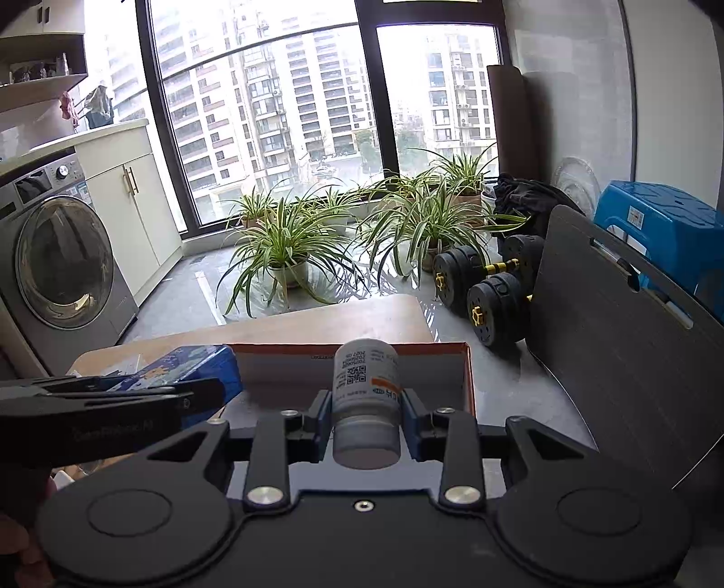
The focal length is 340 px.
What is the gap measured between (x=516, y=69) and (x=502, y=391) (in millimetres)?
1405

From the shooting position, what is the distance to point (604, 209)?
0.522 m

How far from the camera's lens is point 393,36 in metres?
1.249

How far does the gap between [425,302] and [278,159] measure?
1.185 meters

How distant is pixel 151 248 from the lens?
1.467 meters

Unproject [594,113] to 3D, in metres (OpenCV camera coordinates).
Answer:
(0.828, -0.740, 0.839)

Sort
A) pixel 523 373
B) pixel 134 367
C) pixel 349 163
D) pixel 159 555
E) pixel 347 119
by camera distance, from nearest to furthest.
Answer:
pixel 159 555, pixel 134 367, pixel 523 373, pixel 347 119, pixel 349 163

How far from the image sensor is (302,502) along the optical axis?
0.055 m

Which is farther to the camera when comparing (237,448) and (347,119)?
(347,119)

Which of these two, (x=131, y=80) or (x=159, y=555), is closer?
(x=159, y=555)

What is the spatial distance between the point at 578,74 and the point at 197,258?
208.9cm

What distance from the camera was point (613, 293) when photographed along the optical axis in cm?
47.9

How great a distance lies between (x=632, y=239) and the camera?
46.0cm

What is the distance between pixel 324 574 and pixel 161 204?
2016 millimetres

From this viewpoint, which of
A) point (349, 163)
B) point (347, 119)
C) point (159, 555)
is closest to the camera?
point (159, 555)

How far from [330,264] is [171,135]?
132.7cm

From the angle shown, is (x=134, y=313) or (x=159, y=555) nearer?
(x=159, y=555)

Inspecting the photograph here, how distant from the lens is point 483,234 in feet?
3.631

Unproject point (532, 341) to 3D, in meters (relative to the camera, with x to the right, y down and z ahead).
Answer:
(0.425, 0.061, 0.782)

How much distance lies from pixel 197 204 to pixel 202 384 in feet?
6.447

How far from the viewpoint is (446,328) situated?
940 millimetres

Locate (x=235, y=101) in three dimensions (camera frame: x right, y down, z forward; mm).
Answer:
(-685, -1147, 1427)

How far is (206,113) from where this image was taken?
1444 millimetres
